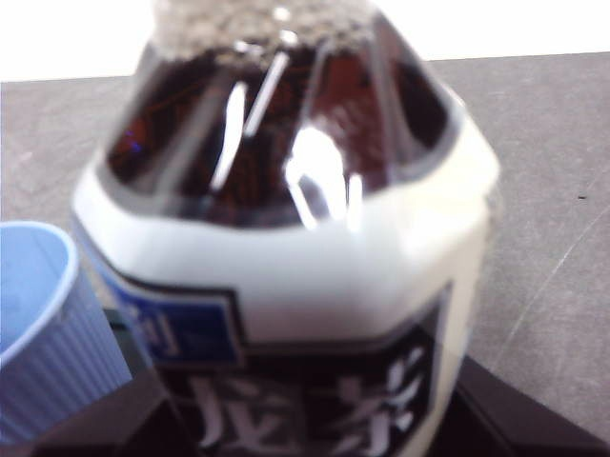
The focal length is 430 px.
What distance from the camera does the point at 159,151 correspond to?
4.18 inches

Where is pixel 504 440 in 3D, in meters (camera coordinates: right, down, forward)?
(0.030, 0.033, 0.067)

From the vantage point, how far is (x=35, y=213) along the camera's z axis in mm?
374

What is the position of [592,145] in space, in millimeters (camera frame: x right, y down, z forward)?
(228, -67, 352)

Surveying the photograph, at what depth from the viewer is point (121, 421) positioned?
7.3 centimetres

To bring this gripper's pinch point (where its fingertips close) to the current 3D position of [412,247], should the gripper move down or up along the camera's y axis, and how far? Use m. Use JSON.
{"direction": "up", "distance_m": 0.022}

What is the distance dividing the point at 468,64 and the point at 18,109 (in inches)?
23.40

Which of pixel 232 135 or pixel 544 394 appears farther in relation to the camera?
pixel 544 394

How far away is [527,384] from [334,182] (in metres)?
0.15

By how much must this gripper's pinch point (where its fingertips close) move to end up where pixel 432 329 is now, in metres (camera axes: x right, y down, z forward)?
(0.046, 0.011, 0.047)

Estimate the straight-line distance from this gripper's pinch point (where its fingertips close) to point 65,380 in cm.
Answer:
7.9

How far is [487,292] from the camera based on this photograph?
0.25 m

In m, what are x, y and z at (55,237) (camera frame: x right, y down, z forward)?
(-0.093, 0.004, 0.156)

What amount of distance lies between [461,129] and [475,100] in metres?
0.09

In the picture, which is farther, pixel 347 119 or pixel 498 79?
pixel 498 79

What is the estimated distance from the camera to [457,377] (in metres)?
0.09

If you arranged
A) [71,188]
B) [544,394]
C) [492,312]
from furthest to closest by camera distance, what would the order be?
[71,188] → [492,312] → [544,394]

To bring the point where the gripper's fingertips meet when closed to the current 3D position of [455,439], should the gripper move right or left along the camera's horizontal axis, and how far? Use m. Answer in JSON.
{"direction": "right", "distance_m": 0.027}

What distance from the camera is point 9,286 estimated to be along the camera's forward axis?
17.1 centimetres

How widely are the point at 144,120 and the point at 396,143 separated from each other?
9.9cm

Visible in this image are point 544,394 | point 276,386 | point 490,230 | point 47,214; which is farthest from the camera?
point 47,214

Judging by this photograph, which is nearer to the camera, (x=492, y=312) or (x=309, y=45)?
(x=309, y=45)

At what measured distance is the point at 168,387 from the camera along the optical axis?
84 millimetres

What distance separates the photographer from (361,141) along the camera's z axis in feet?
0.33

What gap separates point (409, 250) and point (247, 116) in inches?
3.23

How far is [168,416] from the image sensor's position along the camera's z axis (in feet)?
0.26

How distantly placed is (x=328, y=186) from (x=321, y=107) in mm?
25
